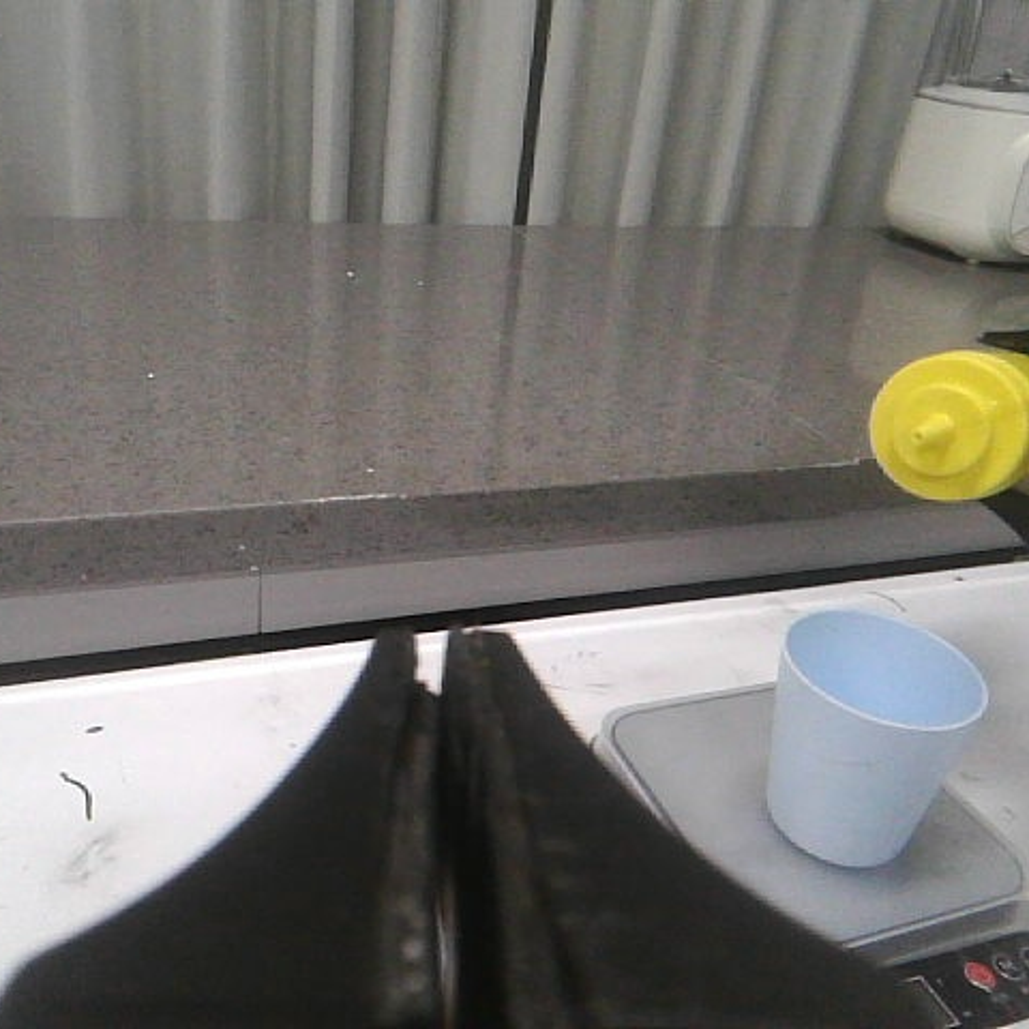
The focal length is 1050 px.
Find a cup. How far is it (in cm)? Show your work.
Location: (884, 684)
Edges: (799, 844), (909, 624)
Apparent size = sqrt((909 - 799)**2 + (844 - 624)**2) = 246 px
Real size ~ 10.2 cm
Distance = focal length * real size / apparent size = 1050 * 10.2 / 246 = 43.5 cm
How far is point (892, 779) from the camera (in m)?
0.398
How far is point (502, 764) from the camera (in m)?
0.089
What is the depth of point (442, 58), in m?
1.133
